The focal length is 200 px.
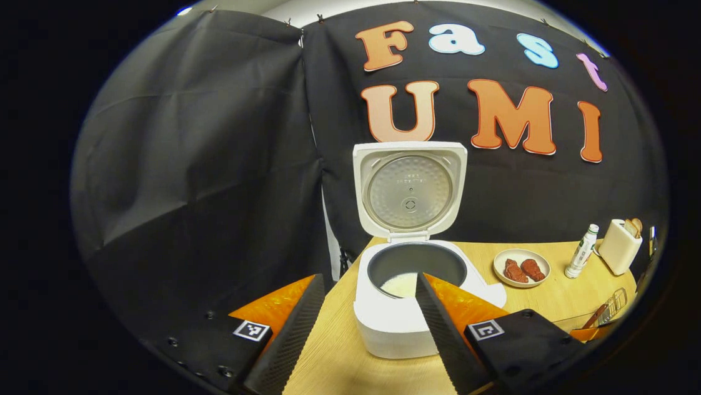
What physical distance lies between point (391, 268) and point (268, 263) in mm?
526

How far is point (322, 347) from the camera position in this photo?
294 millimetres

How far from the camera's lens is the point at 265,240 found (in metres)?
0.725

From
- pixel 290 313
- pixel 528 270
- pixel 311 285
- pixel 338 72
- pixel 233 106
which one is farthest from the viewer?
pixel 338 72

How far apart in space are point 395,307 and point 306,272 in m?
0.818

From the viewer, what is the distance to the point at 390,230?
46.6 cm

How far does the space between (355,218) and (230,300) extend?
2.502 ft

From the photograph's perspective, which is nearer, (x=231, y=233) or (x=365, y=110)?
(x=231, y=233)

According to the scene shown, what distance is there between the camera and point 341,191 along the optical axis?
1.040m

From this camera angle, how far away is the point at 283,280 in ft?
2.609

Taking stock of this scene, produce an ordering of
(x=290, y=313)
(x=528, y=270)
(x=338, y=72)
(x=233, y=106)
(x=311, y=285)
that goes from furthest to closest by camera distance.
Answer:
1. (x=338, y=72)
2. (x=233, y=106)
3. (x=528, y=270)
4. (x=311, y=285)
5. (x=290, y=313)

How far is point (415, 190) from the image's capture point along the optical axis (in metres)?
0.411

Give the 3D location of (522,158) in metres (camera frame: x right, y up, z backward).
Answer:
(0.605, 0.163, -0.501)

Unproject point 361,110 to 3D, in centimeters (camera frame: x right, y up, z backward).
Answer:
(4.5, 46.9, -86.9)

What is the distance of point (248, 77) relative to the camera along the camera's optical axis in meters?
0.593

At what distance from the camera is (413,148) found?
0.356m

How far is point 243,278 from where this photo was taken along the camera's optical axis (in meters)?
0.602

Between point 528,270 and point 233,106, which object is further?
point 233,106

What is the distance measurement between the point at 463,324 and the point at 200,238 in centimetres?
65.6

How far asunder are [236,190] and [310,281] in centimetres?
60.6

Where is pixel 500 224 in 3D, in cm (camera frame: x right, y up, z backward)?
(57.9, -12.0, -61.4)

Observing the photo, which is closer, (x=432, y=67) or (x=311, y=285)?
(x=311, y=285)

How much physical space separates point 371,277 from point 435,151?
1.006ft
